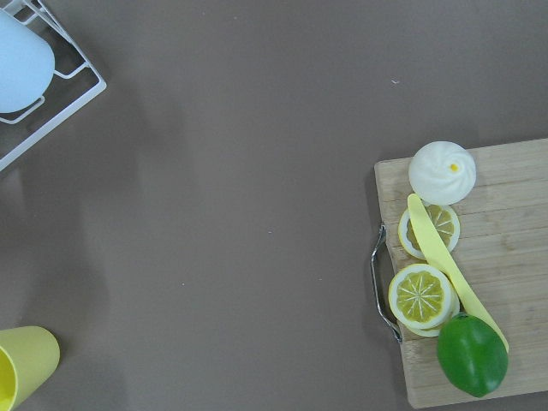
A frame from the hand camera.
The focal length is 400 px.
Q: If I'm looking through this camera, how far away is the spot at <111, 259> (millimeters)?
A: 401 mm
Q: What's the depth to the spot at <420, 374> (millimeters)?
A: 374 mm
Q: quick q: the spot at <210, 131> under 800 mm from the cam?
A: Yes
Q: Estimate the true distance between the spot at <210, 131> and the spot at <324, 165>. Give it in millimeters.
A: 122 mm
